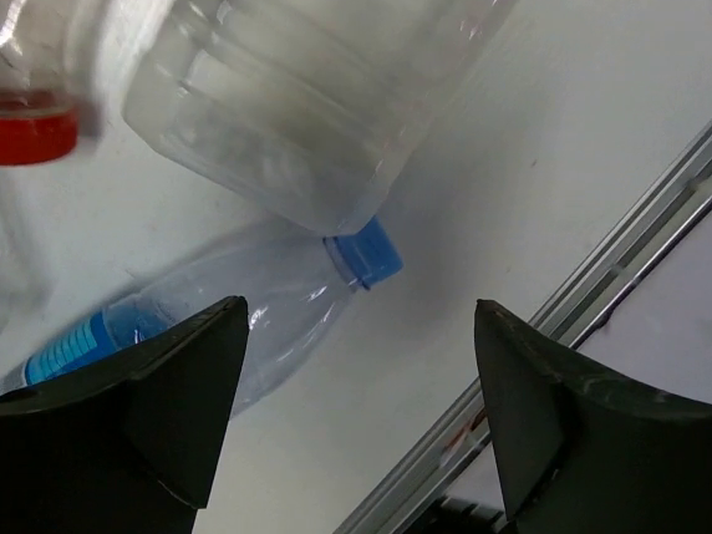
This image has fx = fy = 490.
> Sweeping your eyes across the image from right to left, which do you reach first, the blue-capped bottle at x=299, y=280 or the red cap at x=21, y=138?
the blue-capped bottle
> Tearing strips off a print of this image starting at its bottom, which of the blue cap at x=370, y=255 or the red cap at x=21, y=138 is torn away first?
the blue cap
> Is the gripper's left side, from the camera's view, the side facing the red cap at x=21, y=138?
yes
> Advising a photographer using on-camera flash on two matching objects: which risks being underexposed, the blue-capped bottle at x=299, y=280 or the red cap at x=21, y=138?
the blue-capped bottle
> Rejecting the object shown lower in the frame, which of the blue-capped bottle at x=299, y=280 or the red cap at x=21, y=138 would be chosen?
the red cap
